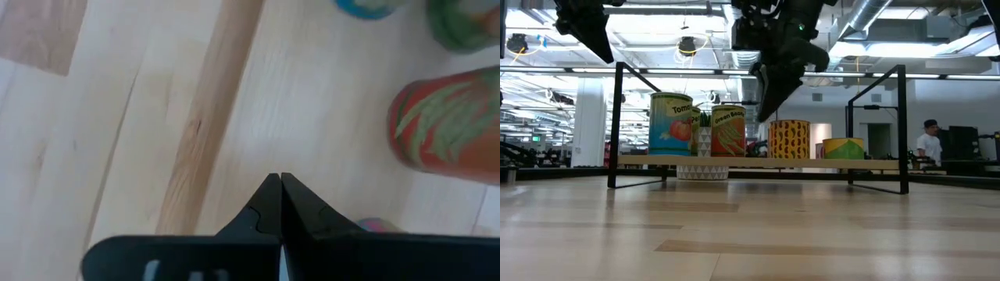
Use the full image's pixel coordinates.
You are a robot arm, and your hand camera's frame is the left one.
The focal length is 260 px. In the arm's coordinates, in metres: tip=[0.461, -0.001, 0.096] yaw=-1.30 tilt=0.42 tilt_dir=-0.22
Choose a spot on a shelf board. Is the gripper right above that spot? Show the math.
Shelf board: pixel (312, 117)
Where the gripper would land: (250, 171)
Gap right in the image ≈ 0.043 m
Gap up in the image ≈ 0.037 m
Image right, in the arm's axes = (cos(yaw), sin(yaw)) = (cos(-1.30), sin(-1.30)) = (0.267, -0.964)
Image up, in the arm's axes = (-sin(yaw), cos(yaw)) = (0.964, 0.267)
Move = gap right × image right + gap up × image up = 0.043 × (0.267, -0.964) + 0.037 × (0.964, 0.267) = (0.047, -0.032) m
Target = tip + move = (0.461, -0.001) + (0.047, -0.032) = (0.508, -0.033) m
Distance to move = √(0.047² + (-0.032)²) = 0.057 m
Lined up (within 0.02 m)? 0.057 ≥ 0.02, so no
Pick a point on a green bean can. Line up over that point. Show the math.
Green bean can: pixel (445, 126)
Where the gripper would land: (250, 171)
Gap right in the image ≈ 0.101 m
Gap up in the image ≈ 0.028 m
Image right, in the arm's axes = (cos(yaw), sin(yaw)) = (cos(-1.30), sin(-1.30)) = (0.267, -0.964)
Image up, in the arm's axes = (-sin(yaw), cos(yaw)) = (0.964, 0.267)
Move = gap right × image right + gap up × image up = 0.101 × (0.267, -0.964) + 0.028 × (0.964, 0.267) = (0.054, -0.090) m
Target = tip + move = (0.461, -0.001) + (0.054, -0.090) = (0.515, -0.091) m
Distance to move = √(0.054² + (-0.090)²) = 0.105 m
Lined up before moving (within 0.02 m)? 0.105 ≥ 0.02, so no
